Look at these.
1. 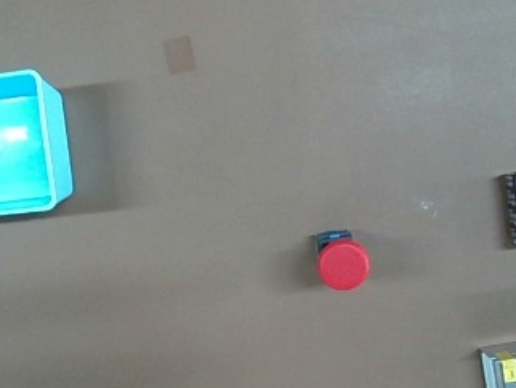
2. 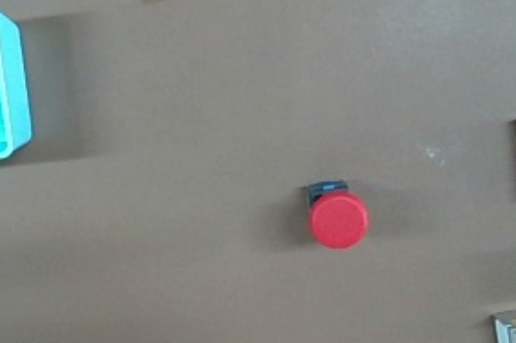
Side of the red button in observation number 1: right.
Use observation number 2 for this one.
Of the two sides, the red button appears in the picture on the right.
